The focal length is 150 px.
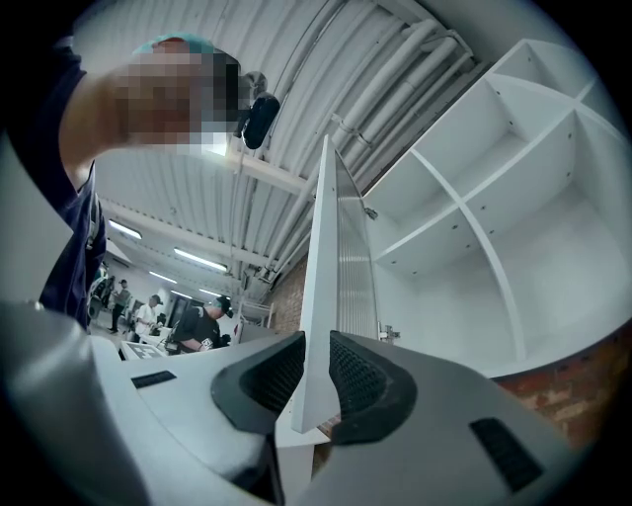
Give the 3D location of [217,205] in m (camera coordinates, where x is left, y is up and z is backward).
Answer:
(1.503, 0.740, -1.959)

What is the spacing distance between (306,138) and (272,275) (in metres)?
2.309

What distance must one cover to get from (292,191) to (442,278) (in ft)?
4.950

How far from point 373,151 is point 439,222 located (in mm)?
972

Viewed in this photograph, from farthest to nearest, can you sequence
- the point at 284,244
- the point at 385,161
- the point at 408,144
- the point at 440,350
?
the point at 284,244, the point at 385,161, the point at 408,144, the point at 440,350

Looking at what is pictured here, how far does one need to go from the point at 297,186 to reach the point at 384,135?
94.4cm

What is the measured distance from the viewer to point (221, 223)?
7.526ft

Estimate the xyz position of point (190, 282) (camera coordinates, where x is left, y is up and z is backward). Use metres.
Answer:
(4.232, -0.946, -4.052)

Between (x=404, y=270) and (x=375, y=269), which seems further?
(x=404, y=270)

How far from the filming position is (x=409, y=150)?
1.339ft

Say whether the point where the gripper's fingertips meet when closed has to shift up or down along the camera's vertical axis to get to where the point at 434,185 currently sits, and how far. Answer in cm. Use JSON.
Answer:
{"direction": "up", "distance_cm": 32.8}

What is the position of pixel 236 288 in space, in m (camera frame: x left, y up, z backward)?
(2.445, -1.043, -4.158)

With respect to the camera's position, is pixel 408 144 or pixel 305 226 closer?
pixel 408 144

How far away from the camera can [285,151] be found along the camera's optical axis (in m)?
1.354

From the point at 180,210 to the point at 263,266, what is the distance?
1.919 metres

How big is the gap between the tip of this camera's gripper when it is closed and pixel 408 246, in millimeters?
360

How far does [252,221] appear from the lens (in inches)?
87.91

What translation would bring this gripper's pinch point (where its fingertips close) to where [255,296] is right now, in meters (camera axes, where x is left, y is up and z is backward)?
(1.749, -1.178, -3.878)

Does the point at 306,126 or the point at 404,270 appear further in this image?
the point at 306,126

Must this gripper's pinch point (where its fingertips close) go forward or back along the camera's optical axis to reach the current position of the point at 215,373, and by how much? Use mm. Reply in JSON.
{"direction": "back", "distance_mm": 61}

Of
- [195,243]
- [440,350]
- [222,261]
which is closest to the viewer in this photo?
[440,350]

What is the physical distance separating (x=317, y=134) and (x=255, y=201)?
1.179m

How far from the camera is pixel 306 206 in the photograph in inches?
63.52

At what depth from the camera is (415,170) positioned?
44.9 centimetres

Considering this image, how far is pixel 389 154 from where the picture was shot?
974 millimetres

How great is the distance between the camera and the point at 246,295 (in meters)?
4.049

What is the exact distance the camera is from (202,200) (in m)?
1.872
